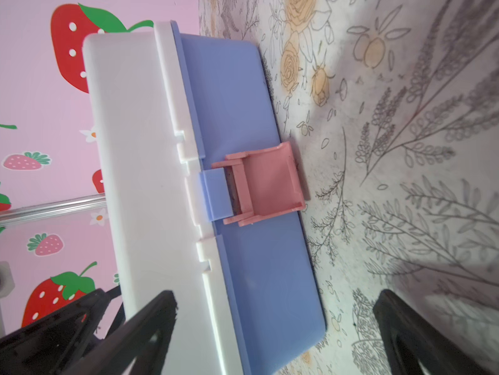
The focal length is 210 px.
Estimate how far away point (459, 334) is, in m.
0.079
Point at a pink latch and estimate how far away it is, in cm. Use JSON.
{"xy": [262, 180], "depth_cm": 15.6}
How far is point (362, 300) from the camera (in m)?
0.125
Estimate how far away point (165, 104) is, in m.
0.147
